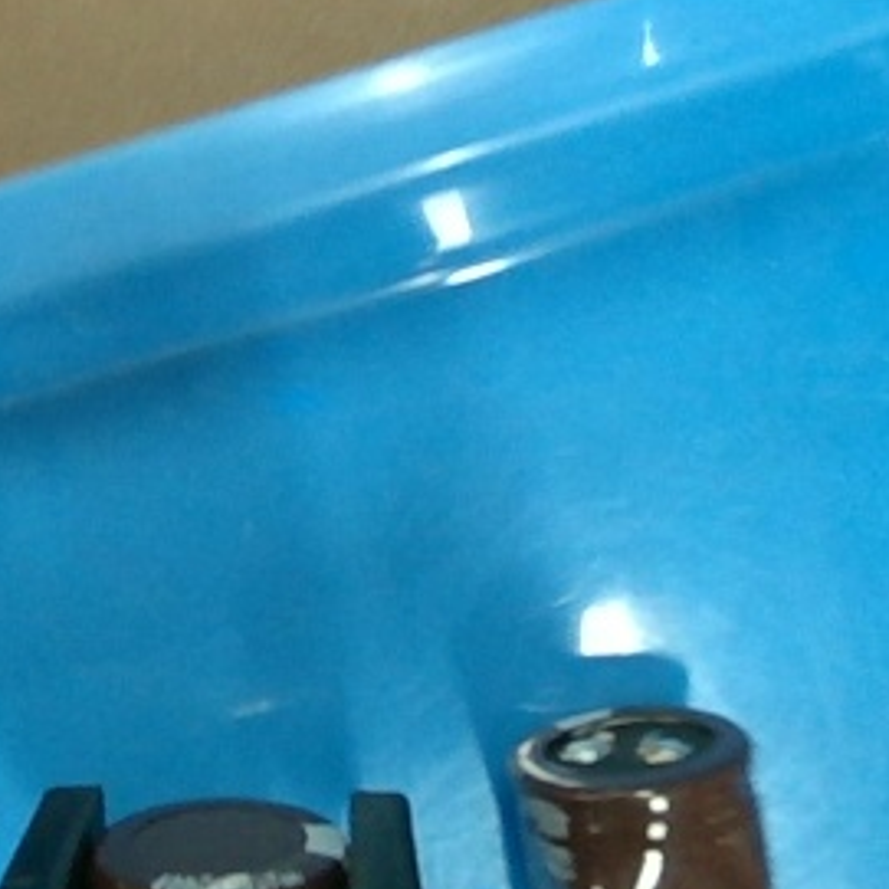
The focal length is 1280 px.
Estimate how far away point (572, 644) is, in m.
0.174
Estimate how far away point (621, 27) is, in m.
0.139
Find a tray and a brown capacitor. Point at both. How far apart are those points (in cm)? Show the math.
Tray: pixel (805, 339), depth ≈ 17.0 cm
Brown capacitor: pixel (644, 847), depth ≈ 15.0 cm
Difference in the image plane ≈ 6.7 cm
Depth difference = 17.0 - 15.0 = 2.0 cm
Total distance = √(difference in the image plane² + depth difference²) = √(6.7² + 2.0²) = 7.0 cm
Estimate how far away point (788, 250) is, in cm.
16.9
